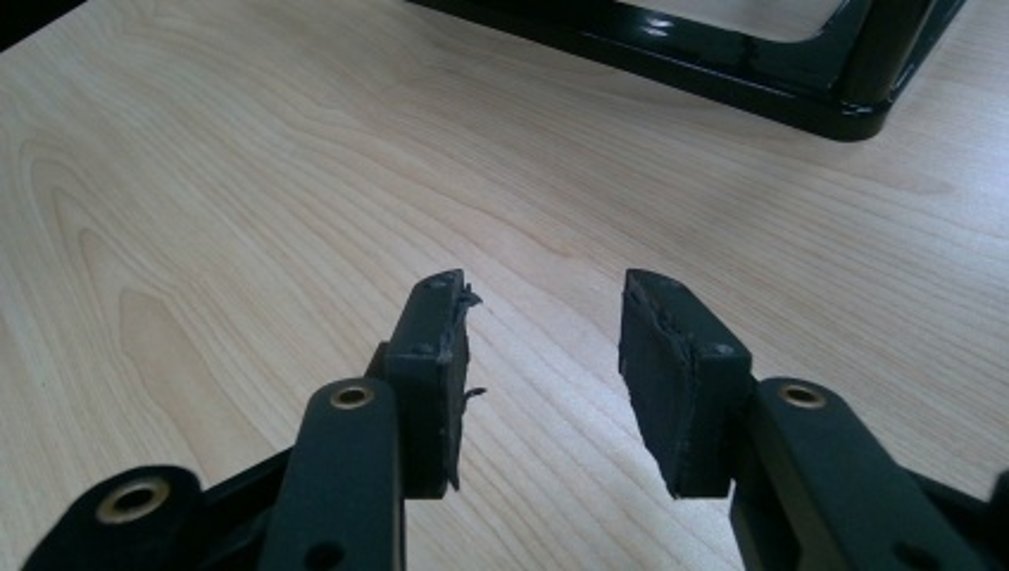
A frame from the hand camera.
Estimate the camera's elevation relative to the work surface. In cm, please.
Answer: 15.6 centimeters
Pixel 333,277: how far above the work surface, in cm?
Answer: 0.0 centimeters
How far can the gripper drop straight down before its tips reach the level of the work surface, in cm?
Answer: 5.8 centimeters
